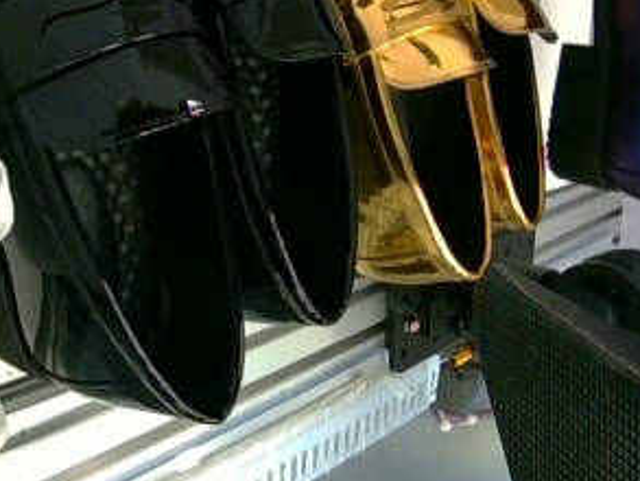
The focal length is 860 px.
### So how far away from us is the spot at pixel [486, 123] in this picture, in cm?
47.8

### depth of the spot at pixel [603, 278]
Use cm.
58.0

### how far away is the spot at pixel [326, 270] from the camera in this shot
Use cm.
37.6

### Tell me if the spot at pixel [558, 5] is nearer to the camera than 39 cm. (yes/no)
No.

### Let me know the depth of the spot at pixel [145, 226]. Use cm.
35.5

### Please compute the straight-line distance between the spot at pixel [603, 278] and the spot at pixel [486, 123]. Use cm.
16.3

